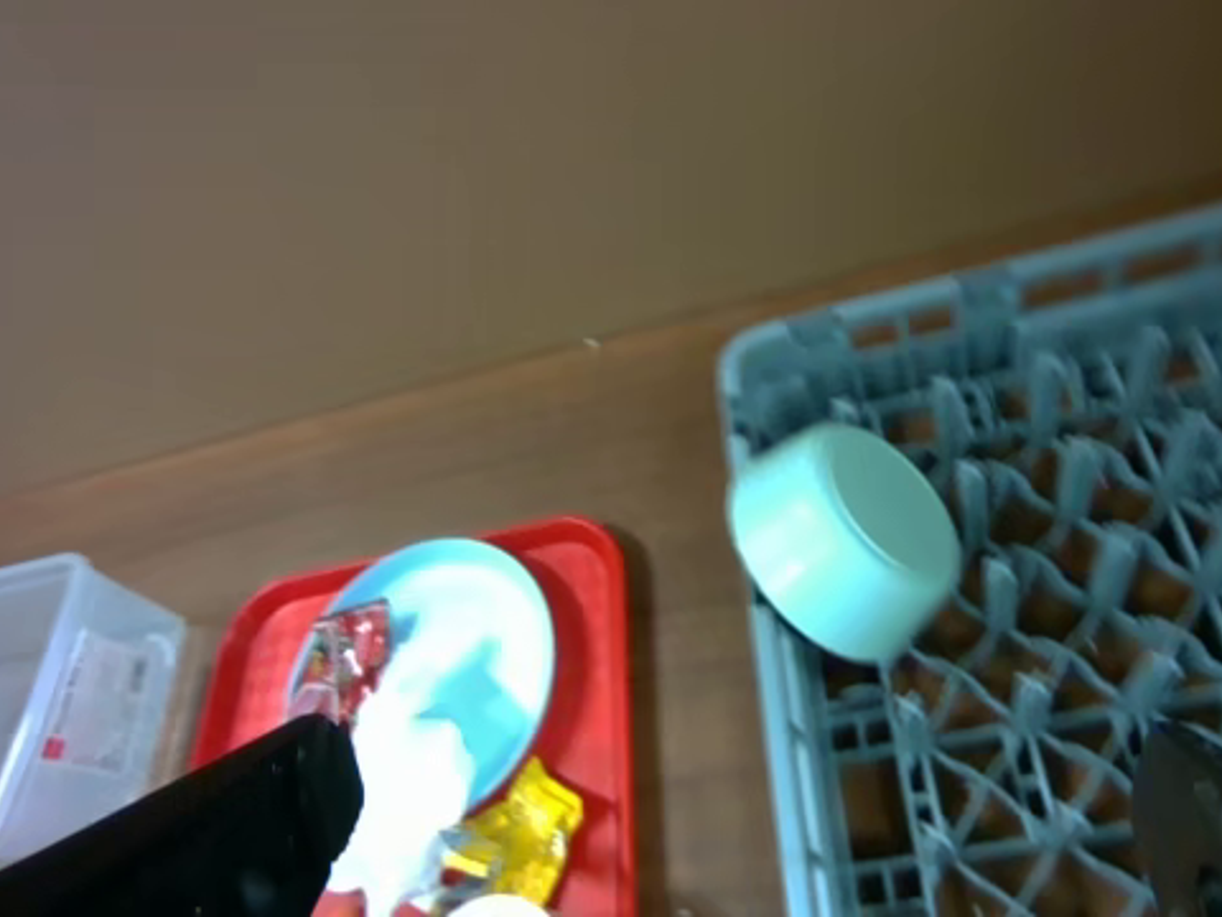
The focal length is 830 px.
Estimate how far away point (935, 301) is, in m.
0.451
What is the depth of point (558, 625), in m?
0.517
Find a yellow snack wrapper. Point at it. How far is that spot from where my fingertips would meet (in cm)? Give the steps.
Where the fingertips would meet: at (735, 759), depth ~ 9.5 cm
Yellow snack wrapper: at (510, 849), depth ~ 43.6 cm
Ahead = object depth - fingertip depth = 43.6 - 9.5 = 34.1 cm
Right of the fingertips ~ -12.0 cm
Down from the fingertips ~ 17.4 cm
Distance = sqrt(ahead**2 + right**2 + down**2) = sqrt(34.1**2 + (-12.0)**2 + 17.4**2) = 40.1 cm
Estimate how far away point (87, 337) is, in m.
0.585
